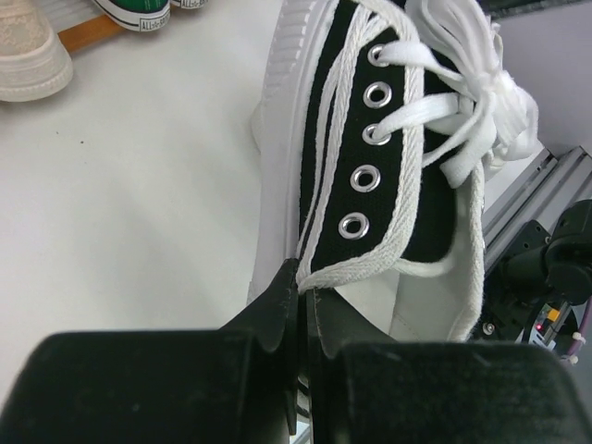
Which is at less depth: the spot at pixel (144, 97) or the spot at pixel (399, 177)? Tell me briefly.
The spot at pixel (399, 177) is closer to the camera.

Say the depth of the spot at pixel (209, 132). Tell me briefly.
That's 0.40m.

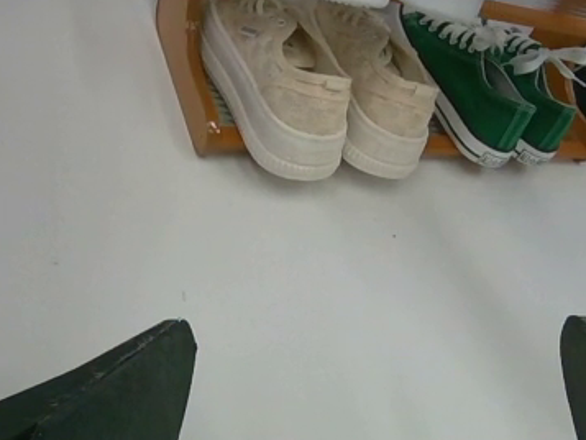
Which is at less depth: the spot at pixel (437, 386) or the spot at pixel (576, 135)? Tell me briefly.
The spot at pixel (437, 386) is closer to the camera.

Say the depth of the spot at pixel (553, 253). Tell me briefly.
That's 0.63m.

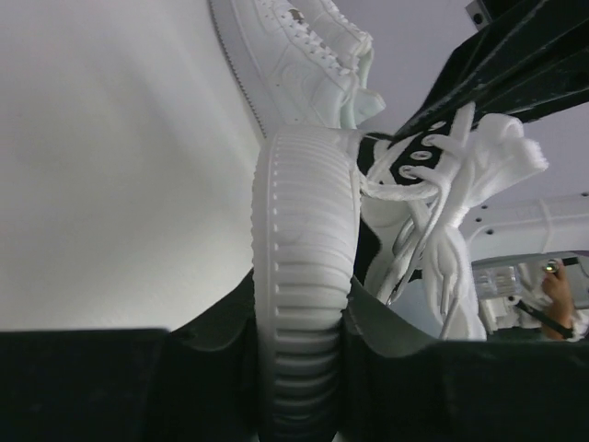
Which is at less depth: the spot at pixel (400, 139) or the spot at pixel (382, 338)? Tell me briefly.
The spot at pixel (382, 338) is closer to the camera.

Say the depth of the spot at pixel (131, 203). Tell me briefly.
That's 0.26m.

